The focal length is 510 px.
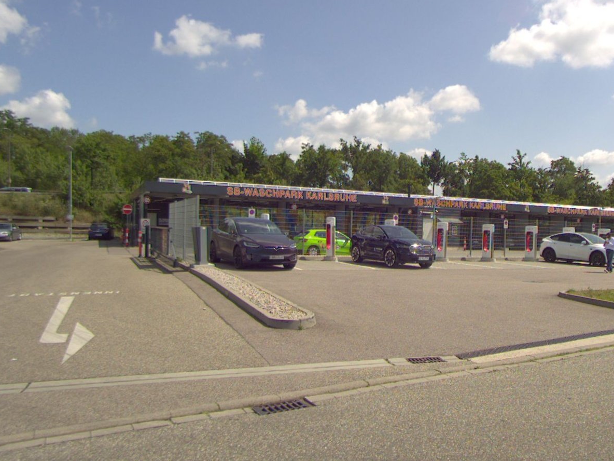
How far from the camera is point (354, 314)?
8.75 m

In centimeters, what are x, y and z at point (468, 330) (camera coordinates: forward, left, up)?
(784, -256, -152)

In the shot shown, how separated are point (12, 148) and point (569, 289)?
294 feet

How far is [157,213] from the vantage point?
45.3 meters

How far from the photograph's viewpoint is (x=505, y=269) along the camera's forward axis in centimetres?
1881

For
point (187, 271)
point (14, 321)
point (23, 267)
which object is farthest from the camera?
point (23, 267)

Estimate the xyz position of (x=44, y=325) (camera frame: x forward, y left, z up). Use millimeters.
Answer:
(7875, 3780, -1328)

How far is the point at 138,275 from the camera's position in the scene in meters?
13.5

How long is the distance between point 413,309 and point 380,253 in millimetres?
10476

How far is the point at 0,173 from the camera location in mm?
71971

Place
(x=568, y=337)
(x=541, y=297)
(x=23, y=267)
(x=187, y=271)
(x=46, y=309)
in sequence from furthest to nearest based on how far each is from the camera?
1. (x=23, y=267)
2. (x=187, y=271)
3. (x=541, y=297)
4. (x=46, y=309)
5. (x=568, y=337)

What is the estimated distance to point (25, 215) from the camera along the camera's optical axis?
2013 inches

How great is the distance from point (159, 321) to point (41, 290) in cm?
390

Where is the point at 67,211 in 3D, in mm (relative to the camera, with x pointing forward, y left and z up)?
(44624, 19562, 1500)

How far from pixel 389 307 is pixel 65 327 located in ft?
17.7

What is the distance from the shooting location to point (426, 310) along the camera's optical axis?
9487 millimetres

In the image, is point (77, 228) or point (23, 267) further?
point (77, 228)

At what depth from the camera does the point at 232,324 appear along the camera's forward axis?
8.02 meters

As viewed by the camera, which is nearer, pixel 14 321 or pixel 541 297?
pixel 14 321

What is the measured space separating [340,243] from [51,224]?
118ft

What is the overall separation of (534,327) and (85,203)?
5291 centimetres

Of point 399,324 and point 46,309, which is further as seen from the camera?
point 46,309

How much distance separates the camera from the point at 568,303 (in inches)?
420
